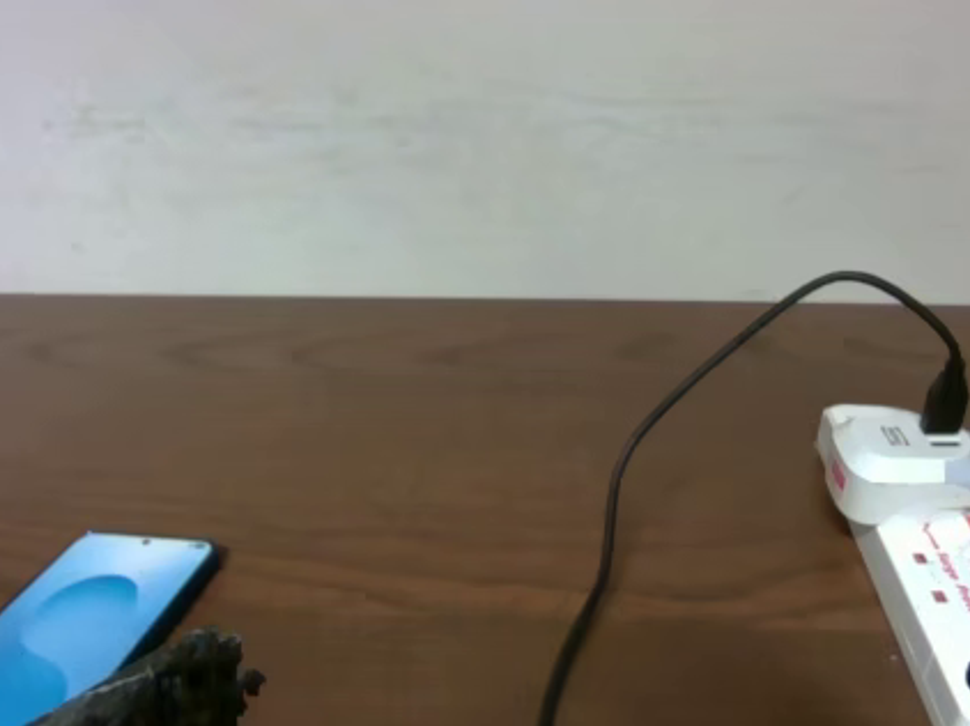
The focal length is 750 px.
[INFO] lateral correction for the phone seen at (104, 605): left
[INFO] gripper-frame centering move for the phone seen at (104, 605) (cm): 20.6 to the left / 13.8 down
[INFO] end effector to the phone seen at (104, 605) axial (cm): 18.2
